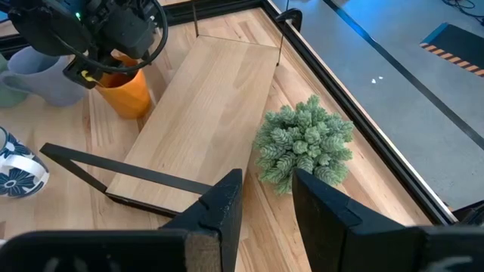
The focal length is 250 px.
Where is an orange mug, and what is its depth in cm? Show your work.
Pixel: (123, 90)
Edge pixels: (104, 97), (148, 92)
Apparent size = √((148 − 104)² + (97 − 92)²) = 44 px
Actual size ≈ 7.7 cm
Depth = focal length × actual size ÷ apparent size = 250 × 7.7 ÷ 44 = 43.8 cm
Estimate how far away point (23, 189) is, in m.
0.380
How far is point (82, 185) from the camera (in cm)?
41.6
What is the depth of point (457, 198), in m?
1.287
